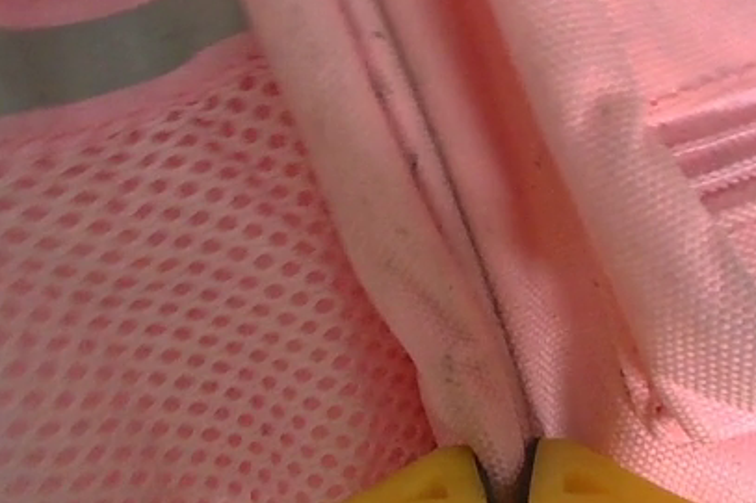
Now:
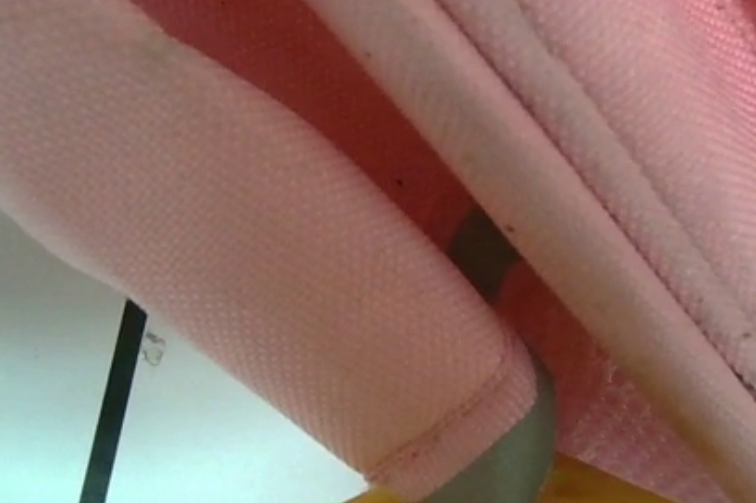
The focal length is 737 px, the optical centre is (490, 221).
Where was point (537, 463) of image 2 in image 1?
on the gripper
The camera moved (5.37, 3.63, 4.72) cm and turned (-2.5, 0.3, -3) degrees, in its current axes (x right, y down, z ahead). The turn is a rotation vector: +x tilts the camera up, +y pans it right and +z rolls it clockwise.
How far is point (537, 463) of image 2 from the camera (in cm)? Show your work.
Match in image 1: it moves with the camera, so can't triangulate
Depth ≈ 7.2 cm
